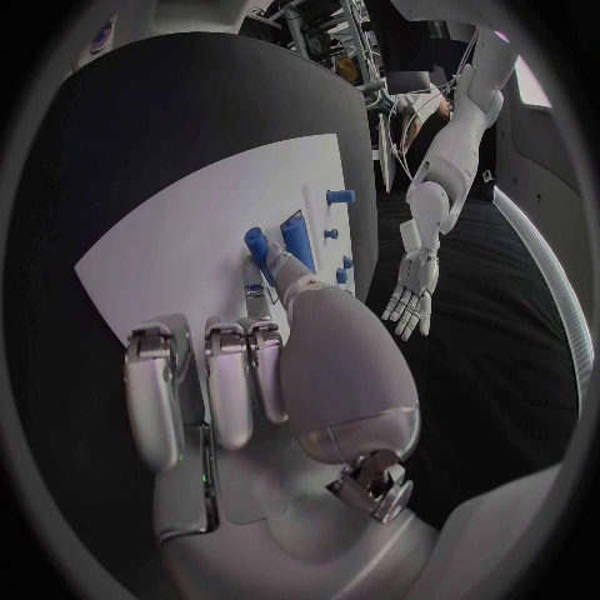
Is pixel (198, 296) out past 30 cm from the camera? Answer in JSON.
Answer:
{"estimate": false}
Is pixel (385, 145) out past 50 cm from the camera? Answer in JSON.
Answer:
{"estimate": true}
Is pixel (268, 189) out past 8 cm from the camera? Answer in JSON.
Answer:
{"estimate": true}
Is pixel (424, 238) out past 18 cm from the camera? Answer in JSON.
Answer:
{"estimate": true}
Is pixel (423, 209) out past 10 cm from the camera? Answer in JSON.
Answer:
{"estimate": true}
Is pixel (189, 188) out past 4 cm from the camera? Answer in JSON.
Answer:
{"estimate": true}
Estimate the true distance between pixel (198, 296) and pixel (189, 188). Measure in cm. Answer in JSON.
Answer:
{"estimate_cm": 7.1}
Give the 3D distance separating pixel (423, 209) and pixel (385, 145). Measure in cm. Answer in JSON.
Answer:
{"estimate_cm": 126.3}
